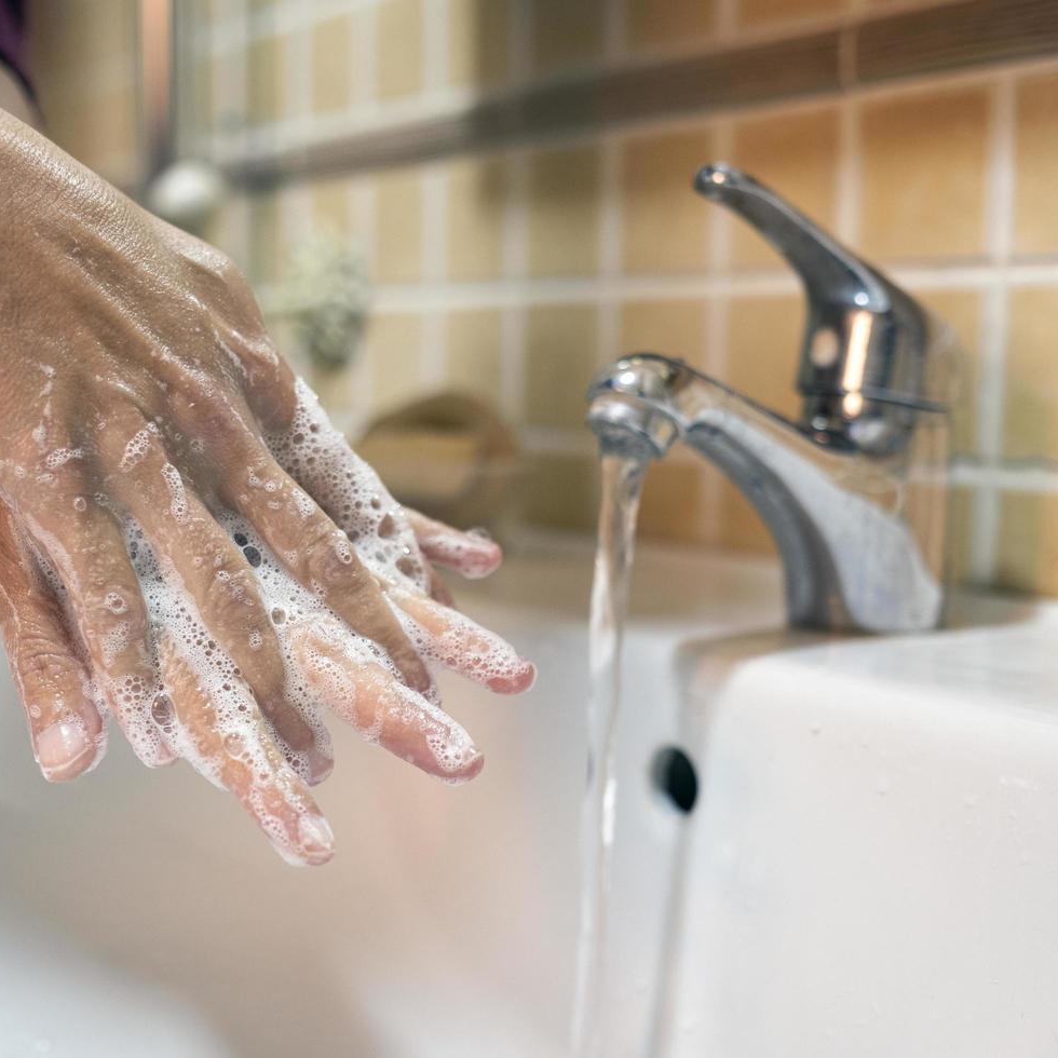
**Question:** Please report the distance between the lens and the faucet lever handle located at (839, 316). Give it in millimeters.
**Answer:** The faucet lever handle located at (839, 316) sits about 531 mm away.

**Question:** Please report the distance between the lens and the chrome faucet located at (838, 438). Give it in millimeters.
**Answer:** The chrome faucet located at (838, 438) sits about 539 mm away.

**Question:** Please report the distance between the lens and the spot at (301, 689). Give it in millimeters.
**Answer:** The spot at (301, 689) sits about 426 mm away.

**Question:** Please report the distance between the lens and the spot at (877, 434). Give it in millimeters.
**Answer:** The spot at (877, 434) sits about 539 mm away.

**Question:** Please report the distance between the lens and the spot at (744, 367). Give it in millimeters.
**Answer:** The spot at (744, 367) sits about 661 mm away.

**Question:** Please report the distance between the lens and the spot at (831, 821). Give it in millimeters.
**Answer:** The spot at (831, 821) sits about 478 mm away.

